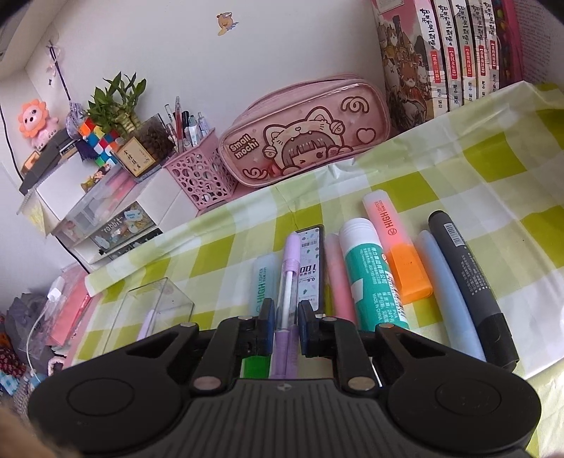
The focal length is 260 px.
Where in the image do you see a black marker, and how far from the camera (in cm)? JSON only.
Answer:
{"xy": [469, 282], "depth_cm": 12.7}

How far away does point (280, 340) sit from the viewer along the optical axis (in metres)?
0.123

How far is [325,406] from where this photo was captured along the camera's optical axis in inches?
1.94

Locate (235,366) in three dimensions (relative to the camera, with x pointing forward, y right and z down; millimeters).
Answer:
(66, -13, 33)

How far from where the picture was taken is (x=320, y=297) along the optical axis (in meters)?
0.188

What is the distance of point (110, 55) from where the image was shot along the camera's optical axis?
0.924 ft

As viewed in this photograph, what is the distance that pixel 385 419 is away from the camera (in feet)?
0.144

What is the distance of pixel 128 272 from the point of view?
34.8 cm

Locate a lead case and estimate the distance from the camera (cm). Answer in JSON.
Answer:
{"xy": [310, 267], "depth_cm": 21.4}

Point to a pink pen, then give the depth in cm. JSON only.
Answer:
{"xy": [338, 282], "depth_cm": 17.8}

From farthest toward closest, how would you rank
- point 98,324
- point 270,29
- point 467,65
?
point 98,324, point 270,29, point 467,65

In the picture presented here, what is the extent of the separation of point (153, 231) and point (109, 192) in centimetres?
10.8

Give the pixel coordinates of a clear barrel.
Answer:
[287,282]

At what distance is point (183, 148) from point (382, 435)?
0.407m

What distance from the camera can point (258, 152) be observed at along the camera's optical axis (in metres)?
0.326

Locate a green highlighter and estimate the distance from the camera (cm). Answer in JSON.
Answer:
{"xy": [263, 285], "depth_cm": 21.3}

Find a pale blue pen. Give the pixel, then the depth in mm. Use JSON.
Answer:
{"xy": [448, 296], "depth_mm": 133}

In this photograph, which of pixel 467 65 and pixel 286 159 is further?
pixel 286 159

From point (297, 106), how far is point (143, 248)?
276mm

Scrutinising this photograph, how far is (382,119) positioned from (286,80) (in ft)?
0.513

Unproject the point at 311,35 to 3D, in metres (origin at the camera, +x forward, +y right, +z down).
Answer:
(0.285, 0.040, -0.298)

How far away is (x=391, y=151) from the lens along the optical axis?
24.6 cm

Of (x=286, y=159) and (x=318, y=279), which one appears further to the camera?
(x=286, y=159)
